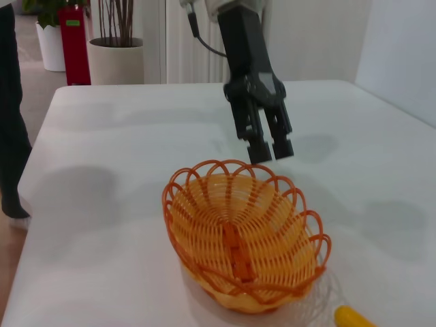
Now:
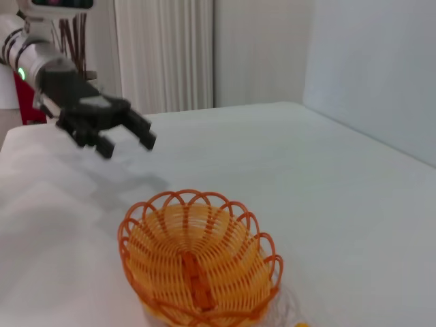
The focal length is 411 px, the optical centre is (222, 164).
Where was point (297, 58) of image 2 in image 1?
[351, 35]
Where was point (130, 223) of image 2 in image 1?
[174, 188]
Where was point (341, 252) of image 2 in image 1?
[390, 238]
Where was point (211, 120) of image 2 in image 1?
hidden
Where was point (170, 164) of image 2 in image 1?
[214, 134]
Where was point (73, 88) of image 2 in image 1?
moved
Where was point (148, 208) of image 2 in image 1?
[192, 175]
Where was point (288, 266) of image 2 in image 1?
[332, 247]
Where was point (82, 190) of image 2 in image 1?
[126, 152]
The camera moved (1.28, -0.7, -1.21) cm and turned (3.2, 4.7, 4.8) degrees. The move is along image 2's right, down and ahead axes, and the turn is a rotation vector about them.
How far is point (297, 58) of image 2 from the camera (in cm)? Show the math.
Match in image 1: (351, 35)
Lens distortion: small
Corrected for the turn = (351, 35) rotated by (-3.2, -4.7, -4.8) degrees = (303, 54)
Disparity in x = 303 - 297 = 6 px, too small to triangulate
Depth by eye ≈ 117.8 cm
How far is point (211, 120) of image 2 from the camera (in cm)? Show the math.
Match in image 1: hidden, so can't triangulate
Depth by eye ≈ 81.8 cm
